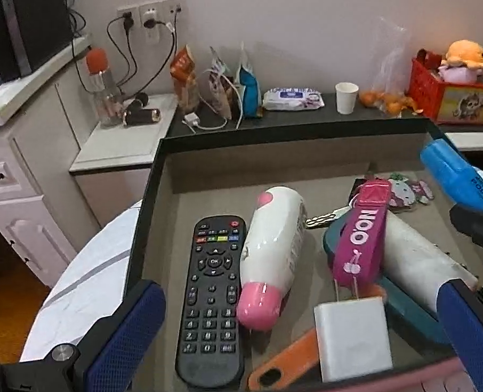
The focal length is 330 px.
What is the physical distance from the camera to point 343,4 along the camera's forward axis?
2.864ft

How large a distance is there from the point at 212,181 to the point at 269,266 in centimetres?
14.2

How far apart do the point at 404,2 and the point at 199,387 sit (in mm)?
1129

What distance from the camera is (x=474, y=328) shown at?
0.225 ft

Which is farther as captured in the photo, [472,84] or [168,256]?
[472,84]

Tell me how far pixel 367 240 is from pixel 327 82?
0.984m

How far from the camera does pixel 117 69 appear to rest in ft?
3.446

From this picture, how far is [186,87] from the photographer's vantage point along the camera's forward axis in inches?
39.99

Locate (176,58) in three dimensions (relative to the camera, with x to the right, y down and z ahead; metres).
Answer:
(-0.216, -0.424, 0.959)

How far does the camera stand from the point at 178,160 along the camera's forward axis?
317 millimetres

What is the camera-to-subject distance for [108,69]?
919 millimetres

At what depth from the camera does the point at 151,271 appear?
238 mm

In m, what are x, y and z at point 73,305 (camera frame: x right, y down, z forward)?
(-0.149, 0.093, 0.248)

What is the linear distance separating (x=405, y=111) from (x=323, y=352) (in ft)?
3.380

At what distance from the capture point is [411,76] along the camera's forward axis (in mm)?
991

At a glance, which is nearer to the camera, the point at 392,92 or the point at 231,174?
the point at 231,174

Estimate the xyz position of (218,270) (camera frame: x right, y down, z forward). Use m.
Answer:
(-0.018, 0.055, 0.243)

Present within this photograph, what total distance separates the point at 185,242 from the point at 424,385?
8.68 inches

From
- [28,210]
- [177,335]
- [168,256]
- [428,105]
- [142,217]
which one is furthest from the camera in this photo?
[428,105]

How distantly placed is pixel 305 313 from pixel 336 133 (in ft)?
0.574

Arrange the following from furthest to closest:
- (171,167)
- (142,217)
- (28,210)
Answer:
1. (28,210)
2. (171,167)
3. (142,217)

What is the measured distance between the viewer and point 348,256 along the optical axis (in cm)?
20.1

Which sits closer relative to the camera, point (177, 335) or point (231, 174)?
point (177, 335)
